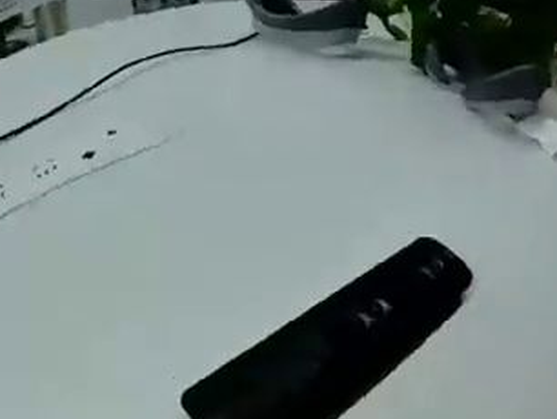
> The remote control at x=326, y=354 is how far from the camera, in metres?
Looks like 0.138 metres.
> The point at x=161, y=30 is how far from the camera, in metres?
Looks like 0.571 metres.
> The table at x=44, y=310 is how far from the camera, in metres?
Looks like 0.157 metres.
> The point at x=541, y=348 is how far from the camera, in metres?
Looks like 0.169 metres.
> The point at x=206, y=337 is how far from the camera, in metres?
Looks like 0.155 metres.
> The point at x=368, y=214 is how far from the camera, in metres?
Looks like 0.231 metres.
